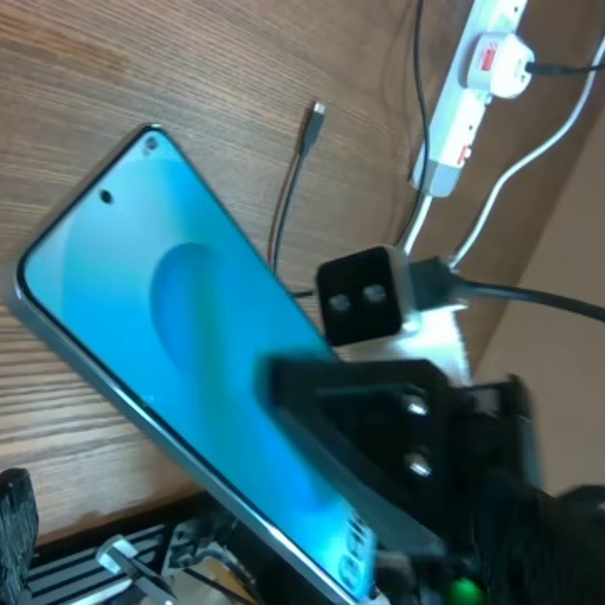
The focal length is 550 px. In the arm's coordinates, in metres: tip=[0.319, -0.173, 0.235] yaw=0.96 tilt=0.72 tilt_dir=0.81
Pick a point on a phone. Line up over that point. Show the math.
Phone: at (142, 284)
Where the gripper would land: (129, 373)
Gap right in the image ≈ 0.012 m
Gap up in the image ≈ 0.013 m
Image right, in the arm's axes = (cos(yaw), sin(yaw)) = (cos(0.96), sin(0.96)) = (0.574, 0.819)
Image up, in the arm's axes = (-sin(yaw), cos(yaw)) = (-0.819, 0.574)
Move = gap right × image right + gap up × image up = 0.012 × (0.574, 0.819) + 0.013 × (-0.819, 0.574) = (-0.004, 0.017) m
New position = tip + move = (0.319, -0.173) + (-0.004, 0.017) = (0.315, -0.156) m
Length of the move = √((-0.004)² + 0.017²) = 0.017 m
Already lined up (within 0.02 m)? 0.017 < 0.02, so yes
